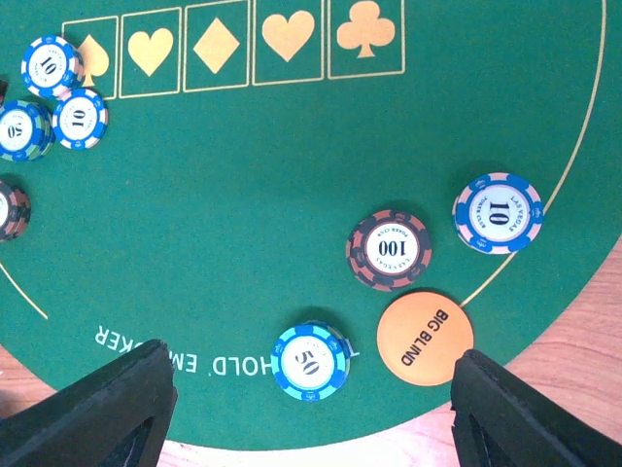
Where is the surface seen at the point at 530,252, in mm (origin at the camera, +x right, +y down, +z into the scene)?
(113, 10, 195)

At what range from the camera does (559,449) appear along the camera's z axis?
5.6 centimetres

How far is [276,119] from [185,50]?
76mm

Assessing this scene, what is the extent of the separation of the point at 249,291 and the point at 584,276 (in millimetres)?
177

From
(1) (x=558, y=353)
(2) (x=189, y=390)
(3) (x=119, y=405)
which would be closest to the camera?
(3) (x=119, y=405)

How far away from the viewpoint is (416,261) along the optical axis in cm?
19.5

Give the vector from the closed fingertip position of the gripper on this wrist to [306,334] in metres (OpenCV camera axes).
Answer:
(-0.004, 0.020, 0.106)

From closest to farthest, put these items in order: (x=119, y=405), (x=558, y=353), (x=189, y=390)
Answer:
(x=119, y=405)
(x=558, y=353)
(x=189, y=390)

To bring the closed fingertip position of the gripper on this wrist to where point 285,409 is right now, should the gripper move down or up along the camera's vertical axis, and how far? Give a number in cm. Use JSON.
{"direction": "down", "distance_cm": 6.6}

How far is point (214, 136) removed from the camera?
0.754 ft

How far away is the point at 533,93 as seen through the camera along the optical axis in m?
0.197

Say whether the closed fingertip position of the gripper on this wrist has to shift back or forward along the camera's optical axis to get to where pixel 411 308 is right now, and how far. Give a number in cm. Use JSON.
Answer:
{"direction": "forward", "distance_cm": 10.7}

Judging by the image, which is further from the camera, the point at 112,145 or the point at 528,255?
the point at 112,145

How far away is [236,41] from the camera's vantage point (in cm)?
23.0

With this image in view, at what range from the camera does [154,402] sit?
85mm

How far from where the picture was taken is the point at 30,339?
0.249 m

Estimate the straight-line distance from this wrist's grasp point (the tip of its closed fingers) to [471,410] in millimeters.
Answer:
37

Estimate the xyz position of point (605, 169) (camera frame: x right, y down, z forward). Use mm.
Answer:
(148, -32, 190)

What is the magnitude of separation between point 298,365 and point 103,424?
14.3 cm

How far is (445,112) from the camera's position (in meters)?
0.205

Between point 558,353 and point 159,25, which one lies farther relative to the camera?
point 159,25

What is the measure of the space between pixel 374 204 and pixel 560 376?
5.07 inches

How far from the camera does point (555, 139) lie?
0.638ft

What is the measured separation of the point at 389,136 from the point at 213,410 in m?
0.188

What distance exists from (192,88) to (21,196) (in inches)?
5.34

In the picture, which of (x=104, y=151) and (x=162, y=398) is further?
(x=104, y=151)

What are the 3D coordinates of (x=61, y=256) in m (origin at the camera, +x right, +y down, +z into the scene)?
(-0.163, 0.015, 0.247)
